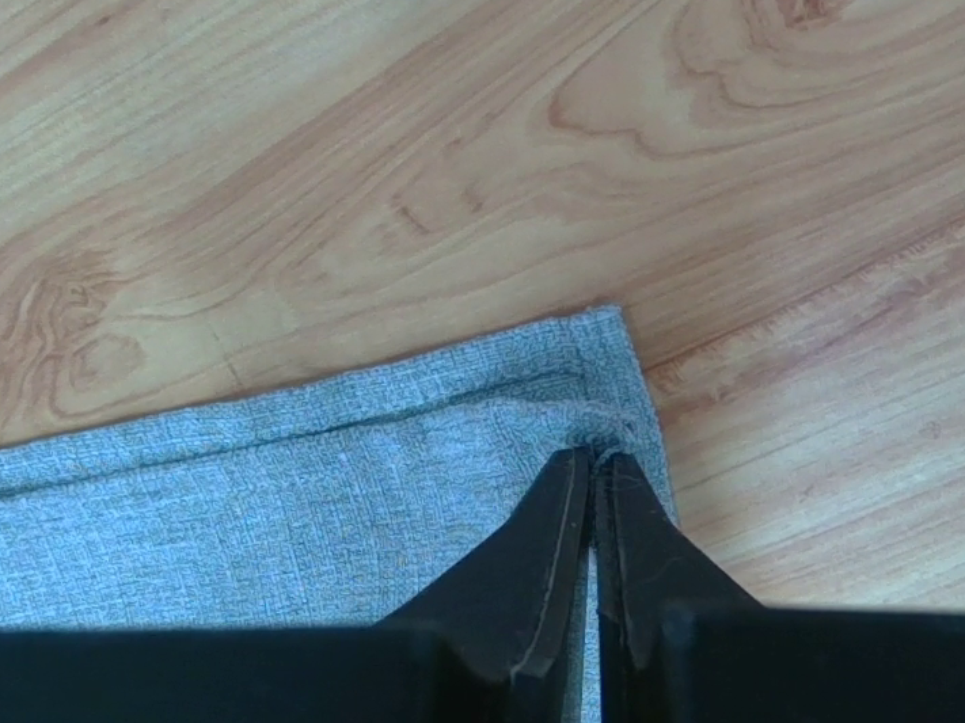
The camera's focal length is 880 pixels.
**How far sideways must you move the gripper to be aligned with the napkin near x=202, y=518? Use cm.**
7.7 cm left.

**Distance of the napkin near x=202, y=518 from the lens? Use cm.**
17.5 cm.

